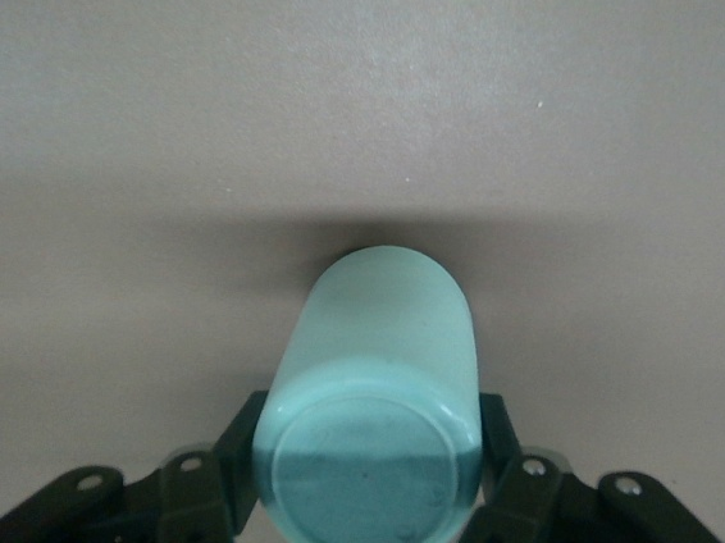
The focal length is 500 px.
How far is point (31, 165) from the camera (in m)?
0.191
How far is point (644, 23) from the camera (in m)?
0.181
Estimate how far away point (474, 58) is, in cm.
18.3
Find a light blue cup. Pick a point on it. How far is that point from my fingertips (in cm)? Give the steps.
Where the fingertips would meet: pixel (380, 418), depth ≈ 16.4 cm
Light blue cup: pixel (368, 437), depth ≈ 11.4 cm
Ahead = object depth - fingertip depth = 11.4 - 16.4 = -5.0 cm
Right of the fingertips ≈ 0.0 cm
Down from the fingertips ≈ -1.4 cm
Straight-line distance = sqrt(ahead^2 + right^2 + down^2) = sqrt((-5.0)^2 + 0.0^2 + (-1.4)^2) = 5.2 cm
